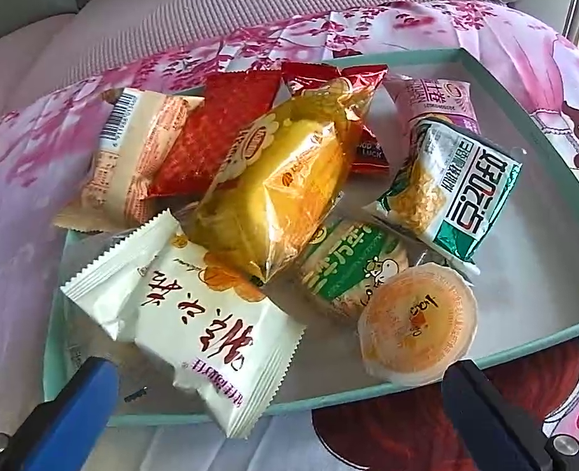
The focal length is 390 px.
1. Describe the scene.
A shallow tray with a green rim holds an assortment of small wrapped snacks in red, gold, cream, green and other colors, along with a round orange item. It sits on a patterned pink and red cloth. The dark tips of a gripper are visible at the bottom corners.
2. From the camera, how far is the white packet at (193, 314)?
About 14.2 centimeters.
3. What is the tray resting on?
The tray is resting on a patterned pink and red cloth.
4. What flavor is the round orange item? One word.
Unknown
